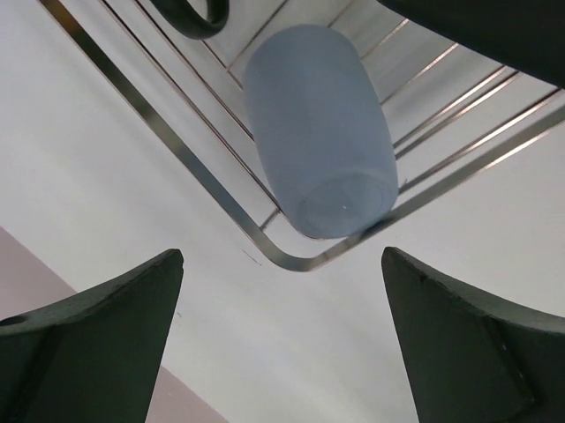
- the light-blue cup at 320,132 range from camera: 6 in
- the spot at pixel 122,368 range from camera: 4 in
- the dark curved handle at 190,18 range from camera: 7 in
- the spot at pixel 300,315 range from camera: 14 in
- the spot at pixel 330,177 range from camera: 6 in
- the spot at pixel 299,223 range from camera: 6 in
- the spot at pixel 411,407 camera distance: 14 in
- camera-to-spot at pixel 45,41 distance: 12 in
